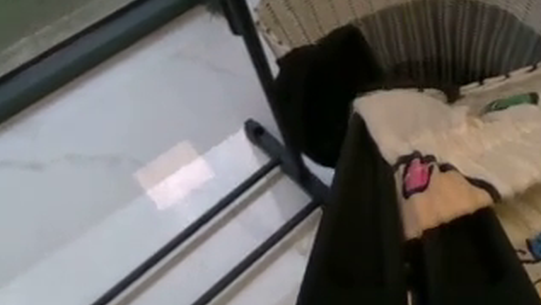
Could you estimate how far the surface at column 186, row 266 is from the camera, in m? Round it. 1.14 meters.
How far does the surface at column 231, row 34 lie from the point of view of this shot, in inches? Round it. 60 inches.
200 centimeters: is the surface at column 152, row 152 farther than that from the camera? No.
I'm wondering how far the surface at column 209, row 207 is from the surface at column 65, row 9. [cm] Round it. 67 centimeters.
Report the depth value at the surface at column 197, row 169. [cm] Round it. 128 centimeters.
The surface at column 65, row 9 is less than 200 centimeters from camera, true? Yes.
